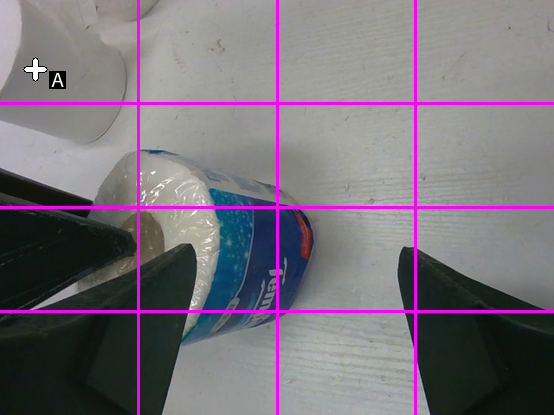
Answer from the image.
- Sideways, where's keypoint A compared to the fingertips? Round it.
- Estimate: 9 in to the left.
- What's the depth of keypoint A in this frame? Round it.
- That's 12 in.
